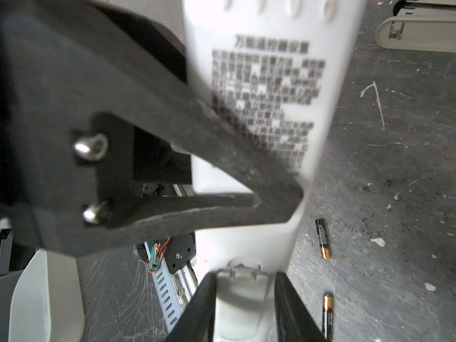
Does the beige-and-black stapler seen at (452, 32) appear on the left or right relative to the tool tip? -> right
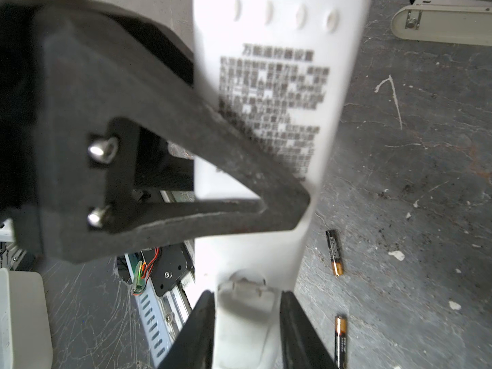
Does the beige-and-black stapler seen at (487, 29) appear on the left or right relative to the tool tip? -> right
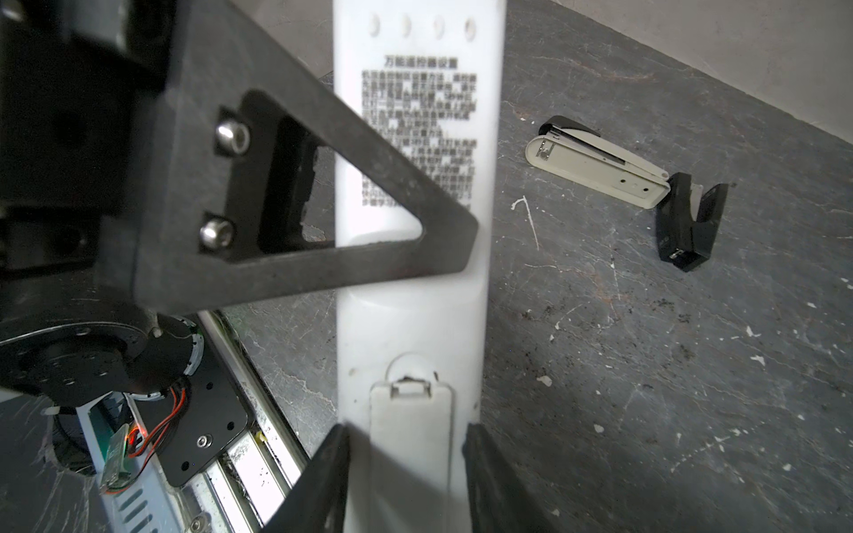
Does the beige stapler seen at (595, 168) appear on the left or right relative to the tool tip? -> right
